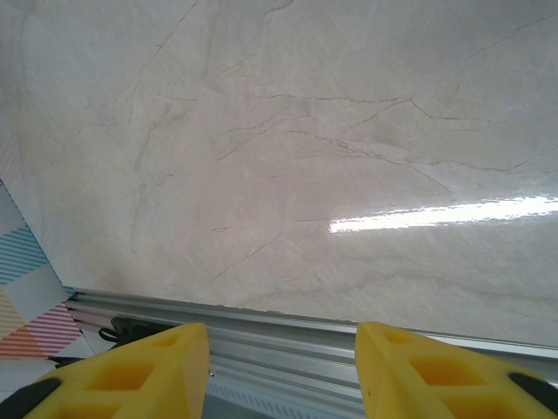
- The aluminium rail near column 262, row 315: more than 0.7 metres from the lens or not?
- No.
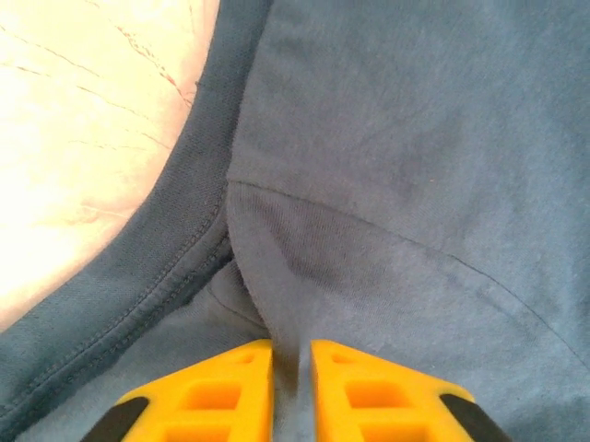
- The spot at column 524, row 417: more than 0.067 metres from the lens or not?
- Yes.
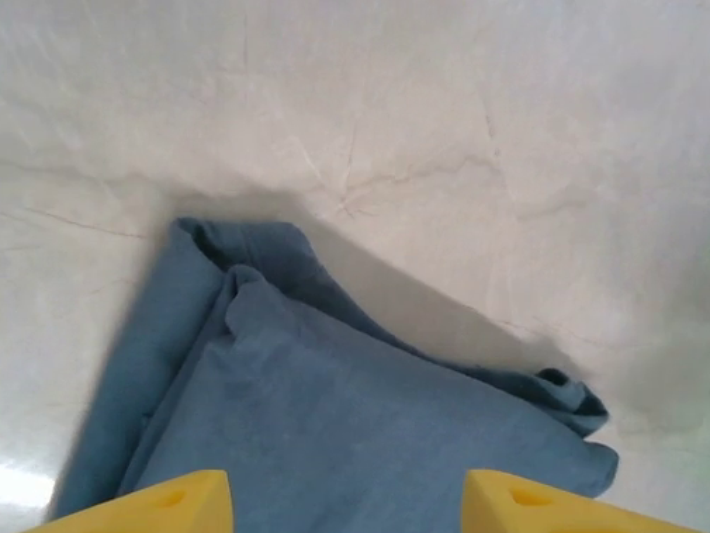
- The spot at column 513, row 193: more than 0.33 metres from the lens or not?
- No.
